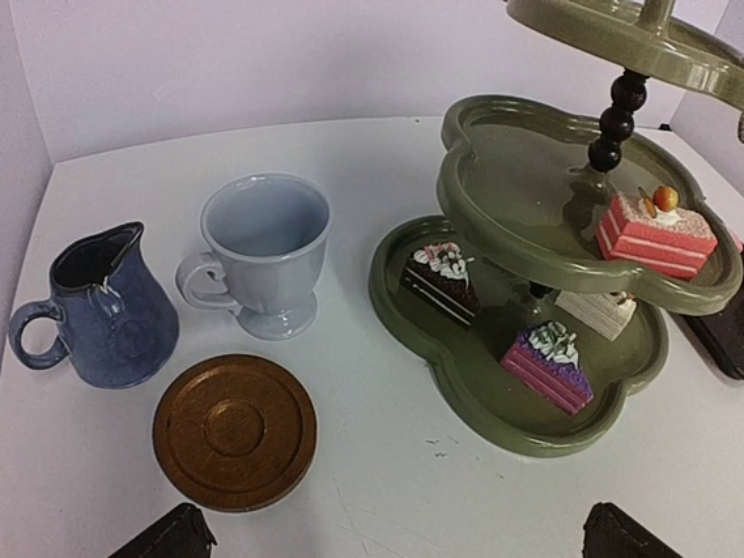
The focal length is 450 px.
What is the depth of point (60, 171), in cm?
41.4
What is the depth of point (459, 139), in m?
0.271
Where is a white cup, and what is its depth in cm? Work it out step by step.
Position in the image: (264, 225)
Endpoints: (236, 315), (295, 177)
Size in pixels = sqrt((295 - 236)^2 + (315 - 177)^2) = 150 px
Real size: about 10.8 cm
Distance = focal length * real size / size in pixels = 450 * 10.8 / 150 = 32.4 cm
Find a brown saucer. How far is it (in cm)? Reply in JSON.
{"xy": [236, 417], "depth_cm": 27.2}
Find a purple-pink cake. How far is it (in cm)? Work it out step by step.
Position in the image: (540, 358)
Endpoints: (536, 393), (575, 340)
Size in pixels = sqrt((575 - 536)^2 + (393 - 340)^2) = 66 px
Real size: about 4.8 cm
Distance = focal length * real size / size in pixels = 450 * 4.8 / 66 = 32.7 cm
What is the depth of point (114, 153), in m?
0.447
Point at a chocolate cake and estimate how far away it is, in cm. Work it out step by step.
Position in the image: (436, 275)
Endpoints: (413, 253), (477, 298)
Size in pixels = sqrt((477 - 413)^2 + (298 - 253)^2) = 78 px
Real size: about 6.2 cm
Distance = focal length * real size / size in pixels = 450 * 6.2 / 78 = 35.8 cm
